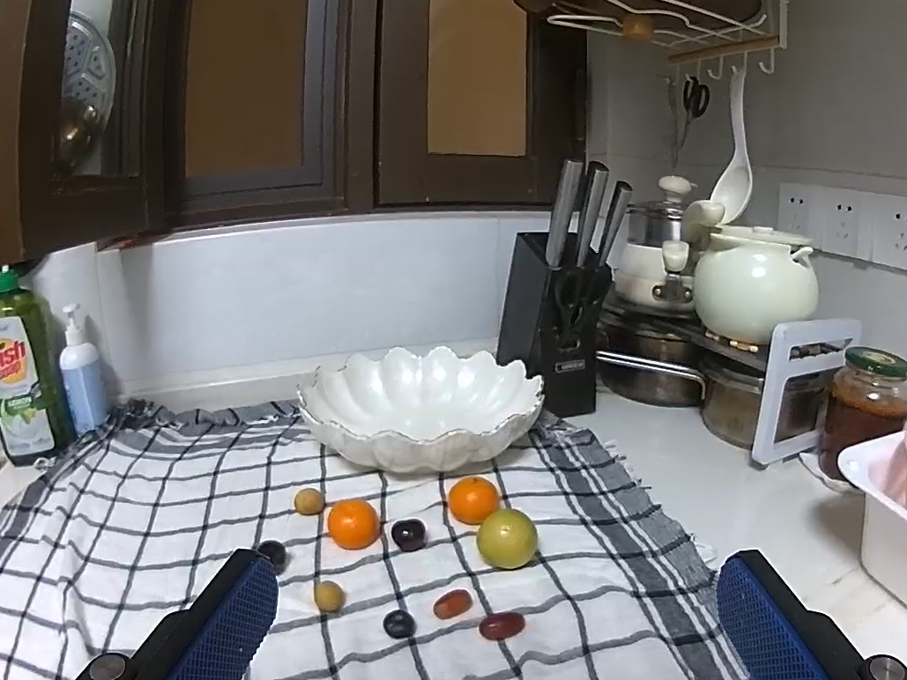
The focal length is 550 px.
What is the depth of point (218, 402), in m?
0.698
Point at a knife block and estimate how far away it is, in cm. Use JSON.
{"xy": [531, 331], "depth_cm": 68.2}
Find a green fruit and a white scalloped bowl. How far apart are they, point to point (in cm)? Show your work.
Green fruit: pixel (506, 538), depth ≈ 40.7 cm
White scalloped bowl: pixel (442, 410), depth ≈ 70.3 cm
Difference across the image ≈ 11.7 cm
Depth difference = 70.3 - 40.7 = 29.6 cm
Total distance = √(difference across the image² + depth difference²) = √(11.7² + 29.6²) = 31.8 cm
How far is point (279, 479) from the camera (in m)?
0.544
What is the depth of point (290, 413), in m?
0.701
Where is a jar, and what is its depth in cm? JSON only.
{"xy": [868, 395], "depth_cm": 49.1}
